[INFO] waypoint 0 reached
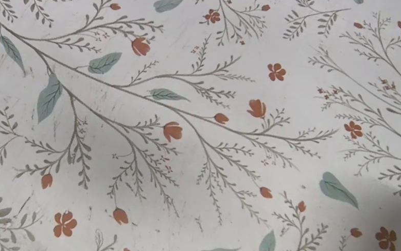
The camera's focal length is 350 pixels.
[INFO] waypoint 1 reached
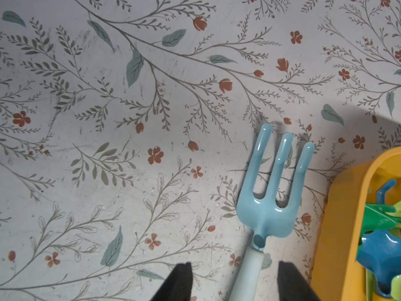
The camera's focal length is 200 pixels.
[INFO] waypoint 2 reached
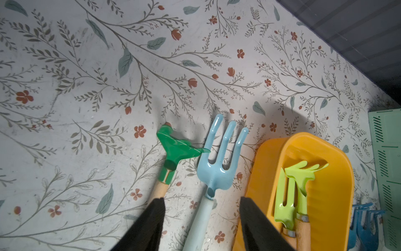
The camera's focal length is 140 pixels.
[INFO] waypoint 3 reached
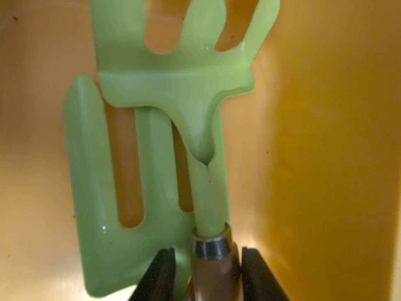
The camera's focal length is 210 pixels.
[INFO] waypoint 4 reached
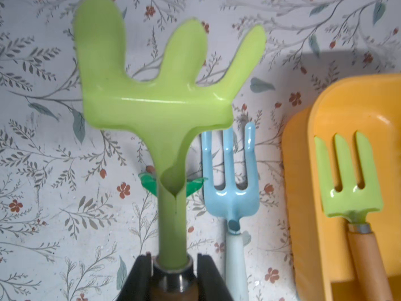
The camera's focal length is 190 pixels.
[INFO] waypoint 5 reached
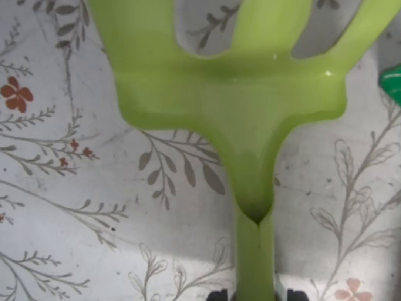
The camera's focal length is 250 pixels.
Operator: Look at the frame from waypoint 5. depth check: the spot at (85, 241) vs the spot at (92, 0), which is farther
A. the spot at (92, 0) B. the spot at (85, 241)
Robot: B. the spot at (85, 241)
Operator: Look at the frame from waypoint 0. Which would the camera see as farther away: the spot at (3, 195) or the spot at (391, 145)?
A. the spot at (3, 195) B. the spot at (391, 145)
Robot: B. the spot at (391, 145)
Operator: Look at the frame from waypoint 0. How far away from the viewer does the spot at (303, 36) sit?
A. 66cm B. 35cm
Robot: B. 35cm
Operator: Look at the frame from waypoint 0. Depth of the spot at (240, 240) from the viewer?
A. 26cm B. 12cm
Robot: A. 26cm
